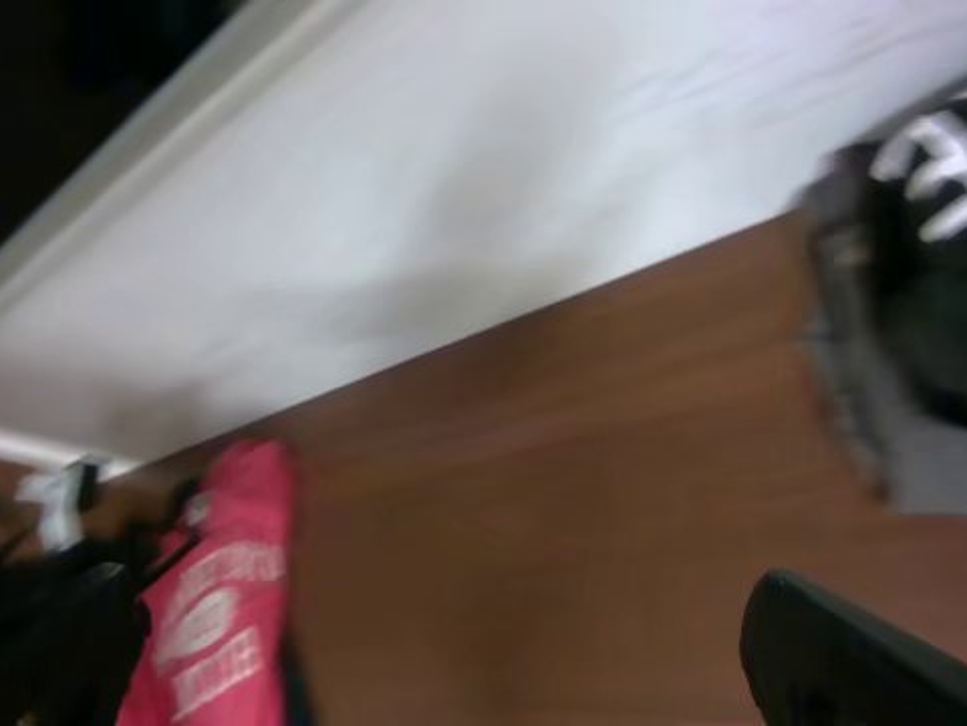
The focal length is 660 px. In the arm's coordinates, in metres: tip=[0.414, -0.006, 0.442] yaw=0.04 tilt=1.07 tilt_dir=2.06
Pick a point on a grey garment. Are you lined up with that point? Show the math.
Grey garment: pixel (941, 466)
Going straight down, the gripper lands at: (889, 678)
Gap right in the picture ≈ 0.064 m
Gap up in the picture ≈ 0.117 m
Picture right, in the arm's axes = (cos(yaw), sin(yaw)) = (cos(0.04), sin(0.04)) = (0.999, 0.040)
Picture up, in the arm's axes = (-sin(yaw), cos(yaw)) = (-0.040, 0.999)
Move = gap right × picture right + gap up × picture up = 0.064 × (0.999, 0.040) + 0.117 × (-0.040, 0.999) = (0.059, 0.119) m
Target = tip + move = (0.414, -0.006) + (0.059, 0.119) = (0.473, 0.113) m
Distance to move = √(0.059² + 0.119²) = 0.133 m
Lined up (within 0.02 m)? 0.133 ≥ 0.02, so no
